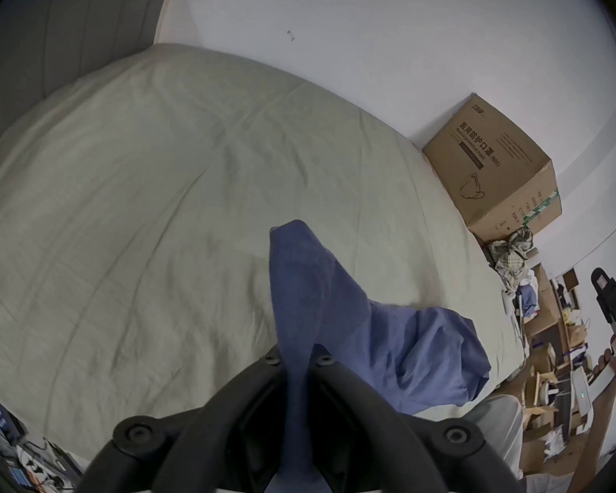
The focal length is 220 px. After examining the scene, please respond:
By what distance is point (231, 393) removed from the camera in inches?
2.56

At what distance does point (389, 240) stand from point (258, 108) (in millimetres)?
412

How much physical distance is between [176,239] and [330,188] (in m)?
0.275

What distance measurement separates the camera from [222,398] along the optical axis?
61 millimetres

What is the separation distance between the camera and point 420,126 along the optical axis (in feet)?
3.282

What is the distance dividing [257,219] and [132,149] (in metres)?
0.224

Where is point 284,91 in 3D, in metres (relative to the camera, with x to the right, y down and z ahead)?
(-0.069, -0.490, 0.581)

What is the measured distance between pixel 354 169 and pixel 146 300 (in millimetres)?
464

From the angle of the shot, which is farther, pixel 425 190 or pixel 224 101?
pixel 425 190

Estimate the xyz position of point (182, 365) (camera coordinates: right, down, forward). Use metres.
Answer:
(-0.109, 0.105, 0.153)

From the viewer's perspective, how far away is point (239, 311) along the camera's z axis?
0.674ft

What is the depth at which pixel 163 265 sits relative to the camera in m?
0.189

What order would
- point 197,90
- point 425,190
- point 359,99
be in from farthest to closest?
point 359,99 > point 425,190 > point 197,90

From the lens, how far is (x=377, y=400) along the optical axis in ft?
0.203

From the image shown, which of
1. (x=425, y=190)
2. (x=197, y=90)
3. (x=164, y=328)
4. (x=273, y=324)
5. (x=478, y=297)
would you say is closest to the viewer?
(x=164, y=328)

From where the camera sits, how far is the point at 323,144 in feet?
1.555

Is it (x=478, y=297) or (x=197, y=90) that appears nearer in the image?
(x=197, y=90)

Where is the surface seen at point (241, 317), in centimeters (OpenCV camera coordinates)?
(-6.6, 7.0, 20.3)

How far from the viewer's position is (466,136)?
0.831 meters

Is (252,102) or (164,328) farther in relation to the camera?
(252,102)

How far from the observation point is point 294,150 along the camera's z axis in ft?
1.322

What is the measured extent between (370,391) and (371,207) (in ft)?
1.291

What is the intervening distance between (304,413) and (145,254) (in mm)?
207
